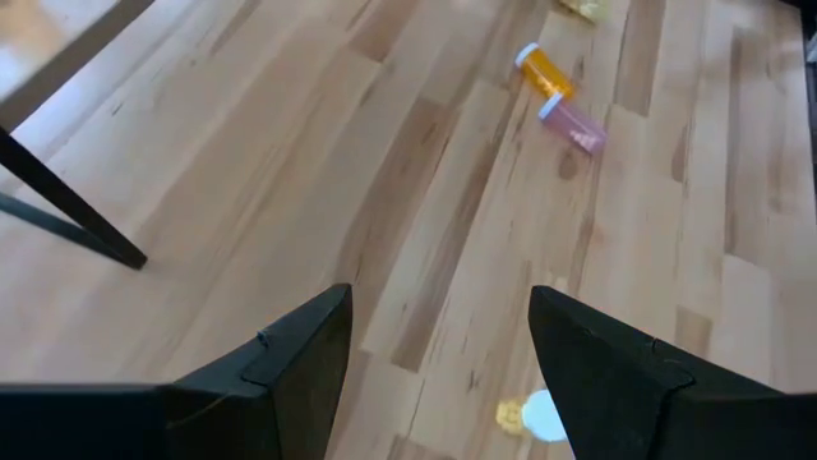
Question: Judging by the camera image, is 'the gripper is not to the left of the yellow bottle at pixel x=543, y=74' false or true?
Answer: false

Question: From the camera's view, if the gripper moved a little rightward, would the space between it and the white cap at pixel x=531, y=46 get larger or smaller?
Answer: smaller

